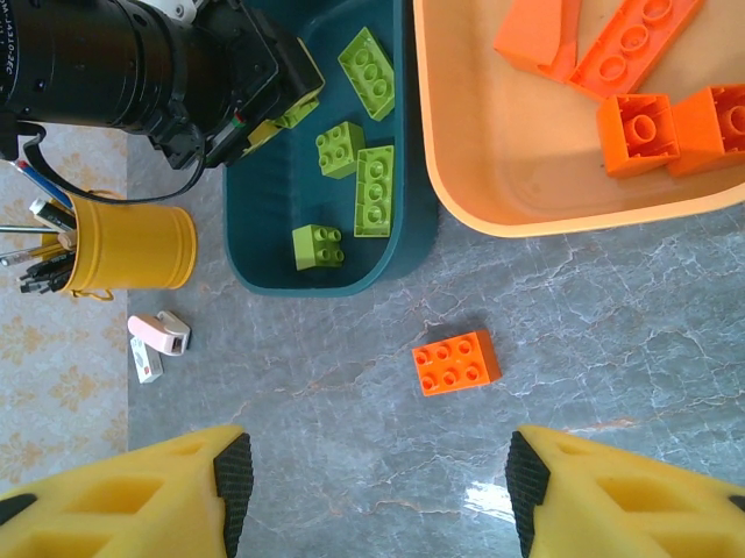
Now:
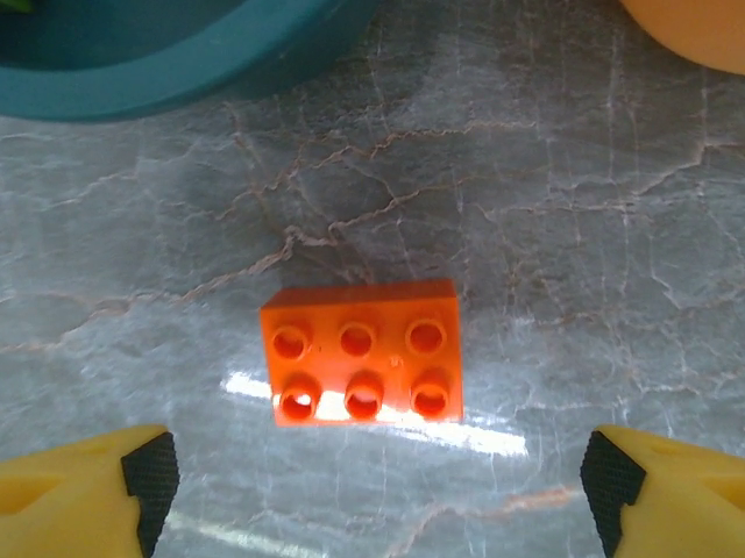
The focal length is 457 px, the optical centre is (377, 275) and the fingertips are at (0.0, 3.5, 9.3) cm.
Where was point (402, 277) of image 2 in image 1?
[468, 331]
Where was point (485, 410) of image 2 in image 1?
[518, 389]
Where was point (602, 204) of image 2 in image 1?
[538, 285]
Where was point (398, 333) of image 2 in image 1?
[456, 349]
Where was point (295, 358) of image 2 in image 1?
[423, 364]
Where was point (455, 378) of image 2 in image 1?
[481, 364]
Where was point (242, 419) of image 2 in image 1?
[420, 407]
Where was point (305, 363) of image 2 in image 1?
[428, 367]
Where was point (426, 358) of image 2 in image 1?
[467, 357]
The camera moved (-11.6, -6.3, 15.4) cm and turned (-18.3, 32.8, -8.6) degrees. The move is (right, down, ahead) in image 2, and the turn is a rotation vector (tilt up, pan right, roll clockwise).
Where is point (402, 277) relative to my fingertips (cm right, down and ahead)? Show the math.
Same point in image 1: (468, 331)
Lens distortion: small
Corrected for the turn = (468, 331) rotated by (18.3, -32.8, 8.6) degrees = (196, 171)
Disparity in x = 196 - 402 = -206 px
Pixels from centre = 196 - 377 = -181 px
Depth = (focal length · move right - pixels from centre · move ahead) / disparity = (457 · (-11.6) - (-181) · 15.4) / (-206) = (-5301.2 - (-2787.4)) / (-206) = -2513.8 / (-206) = 12.2 cm
Right of the camera = (x - centre x) · depth / focal length = (402 - 377) · 12.2 / 457 = 0.7 cm
Down from the camera = (y - centre y) · depth / focal length = (277 - 275) · 12.2 / 457 = 0.1 cm
From the fingertips = (right, down, depth) - fingertips = (0.7, 0.1, 12.2) - (0.0, 3.5, 9.3) = (0.7, -3.4, 2.9) cm
Between the fingers? no
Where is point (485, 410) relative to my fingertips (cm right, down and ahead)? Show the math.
Same point in image 1: (518, 389)
Lens distortion: small
Corrected for the turn = (518, 389) rotated by (18.3, -32.8, 8.6) degrees = (240, 236)
Disparity in x = 240 - 485 = -245 px
Pixels from centre = 240 - 377 = -137 px
Depth = (focal length · move right - pixels from centre · move ahead) / disparity = (457 · (-11.6) - (-137) · 15.4) / (-245) = (-5301.2 - (-2109.8)) / (-245) = -3191.4 / (-245) = 13.0 cm
Right of the camera = (x - centre x) · depth / focal length = (485 - 377) · 13.0 / 457 = 3.1 cm
Down from the camera = (y - centre y) · depth / focal length = (410 - 275) · 13.0 / 457 = 3.8 cm
From the fingertips = (right, down, depth) - fingertips = (3.1, 3.8, 13.0) - (0.0, 3.5, 9.3) = (3.1, 0.3, 3.7) cm
Between the fingers? no
